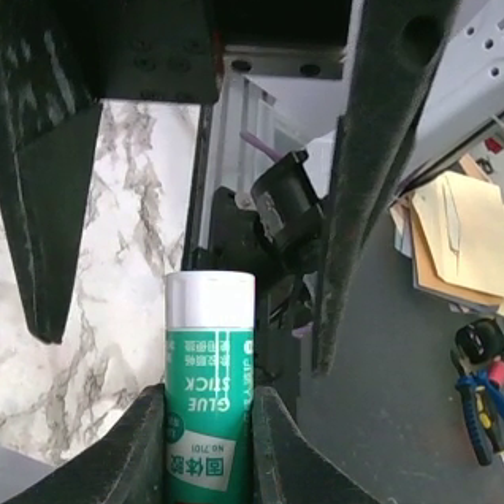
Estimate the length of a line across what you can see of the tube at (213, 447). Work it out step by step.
Physical size ≈ 1.4 cm
Opposite edges: (167, 447), (249, 447)
Size in pixels = 249 - 167 = 82 px
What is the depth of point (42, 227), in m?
0.153
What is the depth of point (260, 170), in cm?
72.8
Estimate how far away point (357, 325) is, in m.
0.709
